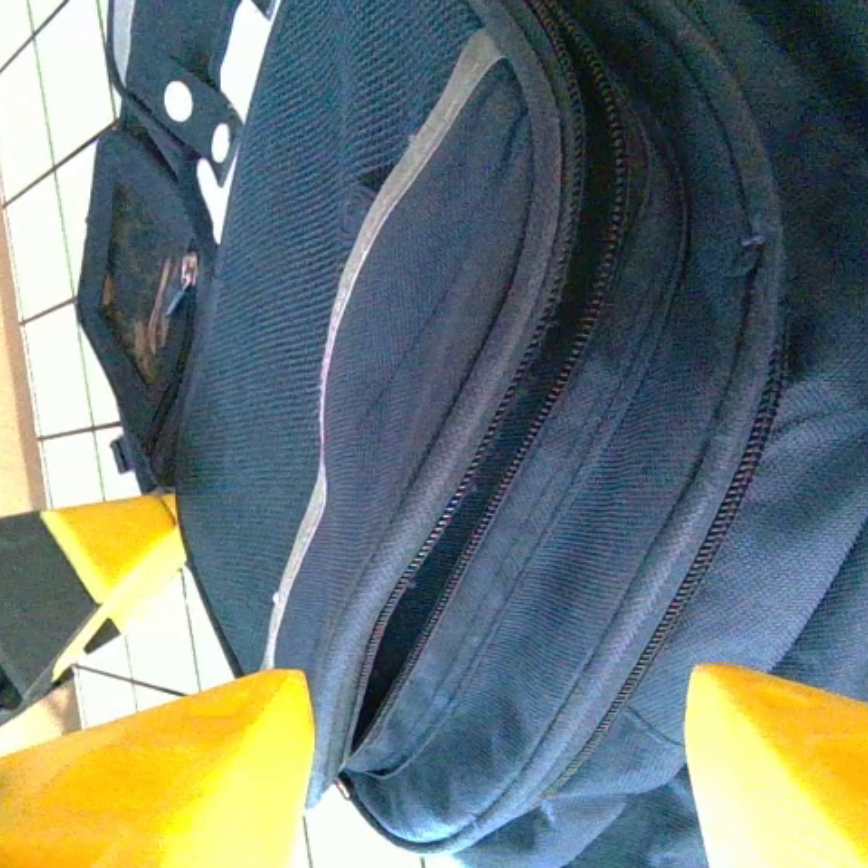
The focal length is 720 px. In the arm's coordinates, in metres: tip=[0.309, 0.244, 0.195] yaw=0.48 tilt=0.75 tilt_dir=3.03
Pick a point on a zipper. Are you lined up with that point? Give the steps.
Zipper: at (566, 324)
Where the gripper would land if it went straight down: (668, 604)
Gap right in the picture ≈ -0.009 m
Gap up in the picture ≈ 0.051 m
Picture right, in the arm's axes = (cos(yaw), sin(yaw)) = (cos(0.48), sin(0.48)) = (0.887, 0.462)
Picture up, in the arm's axes = (-sin(yaw), cos(yaw)) = (-0.462, 0.887)
Move = gap right × picture right + gap up × picture up = -0.009 × (0.887, 0.462) + 0.051 × (-0.462, 0.887) = (-0.032, 0.041) m
New position = tip + move = (0.309, 0.244) + (-0.032, 0.041) = (0.277, 0.285) m
Length of the move = √((-0.032)² + 0.041²) = 0.052 m
Lined up (within 0.02 m)? 0.052 ≥ 0.02, so no
